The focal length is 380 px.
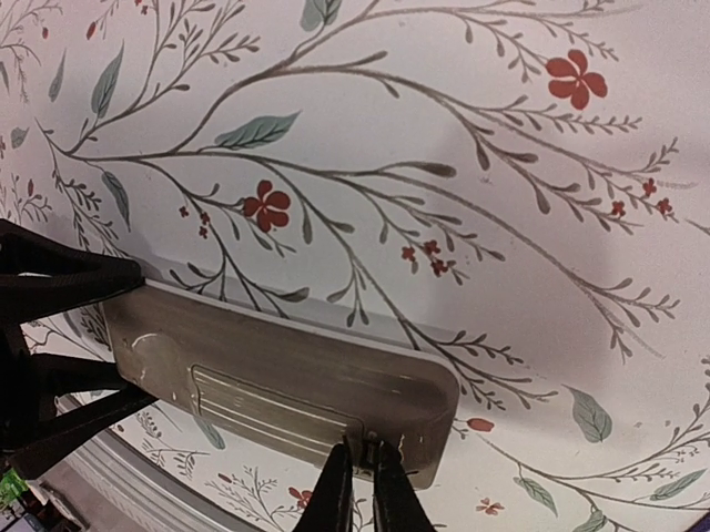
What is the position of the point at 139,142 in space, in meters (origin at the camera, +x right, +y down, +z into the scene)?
(-0.078, -0.043, 0.115)

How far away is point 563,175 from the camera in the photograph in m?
0.078

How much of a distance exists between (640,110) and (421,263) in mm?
68

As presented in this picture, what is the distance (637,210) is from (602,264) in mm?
16

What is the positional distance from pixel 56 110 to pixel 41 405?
0.135 metres

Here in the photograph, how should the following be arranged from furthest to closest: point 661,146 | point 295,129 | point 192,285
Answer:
point 192,285 → point 295,129 → point 661,146

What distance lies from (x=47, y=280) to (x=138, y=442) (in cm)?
14.7

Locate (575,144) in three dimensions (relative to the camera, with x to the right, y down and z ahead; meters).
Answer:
(0.050, -0.027, 0.074)

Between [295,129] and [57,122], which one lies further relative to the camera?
[57,122]

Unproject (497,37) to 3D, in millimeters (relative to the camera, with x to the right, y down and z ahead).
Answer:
(32, -52, 72)

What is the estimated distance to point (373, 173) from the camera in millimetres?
93

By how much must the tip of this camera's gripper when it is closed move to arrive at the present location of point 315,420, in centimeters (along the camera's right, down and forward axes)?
(-1.2, -1.0, 0.3)

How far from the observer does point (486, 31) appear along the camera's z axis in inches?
2.86

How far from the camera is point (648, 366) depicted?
8.3cm

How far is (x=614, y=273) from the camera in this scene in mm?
80

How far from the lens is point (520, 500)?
0.365 feet

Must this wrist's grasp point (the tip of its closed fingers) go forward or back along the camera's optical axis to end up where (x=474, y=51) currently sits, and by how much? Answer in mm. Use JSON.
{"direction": "back", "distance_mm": 18}

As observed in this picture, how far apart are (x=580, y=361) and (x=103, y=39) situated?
19.9 cm

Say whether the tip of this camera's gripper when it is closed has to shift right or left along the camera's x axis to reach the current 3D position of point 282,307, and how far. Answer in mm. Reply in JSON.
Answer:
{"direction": "left", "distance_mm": 24}

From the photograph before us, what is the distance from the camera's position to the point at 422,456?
0.308 feet

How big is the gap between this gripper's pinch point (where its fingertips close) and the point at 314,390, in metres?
0.023

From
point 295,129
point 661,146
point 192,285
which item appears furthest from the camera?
point 192,285

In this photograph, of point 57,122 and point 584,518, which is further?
point 57,122

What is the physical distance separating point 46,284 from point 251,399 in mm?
79

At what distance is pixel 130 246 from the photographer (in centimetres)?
13.3

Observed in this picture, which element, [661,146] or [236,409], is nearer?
[661,146]

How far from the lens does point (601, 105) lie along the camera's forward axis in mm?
69
